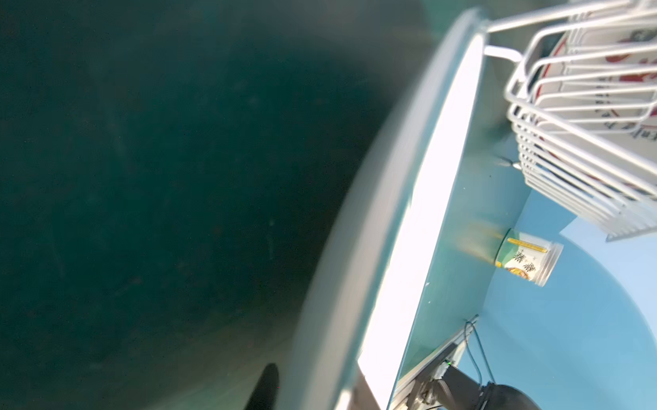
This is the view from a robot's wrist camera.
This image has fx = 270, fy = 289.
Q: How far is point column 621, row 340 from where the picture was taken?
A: Depth: 56.2 centimetres.
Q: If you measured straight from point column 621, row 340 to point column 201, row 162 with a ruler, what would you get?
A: Somewhere around 84.2 centimetres.
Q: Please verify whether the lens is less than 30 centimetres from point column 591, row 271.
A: Nope.
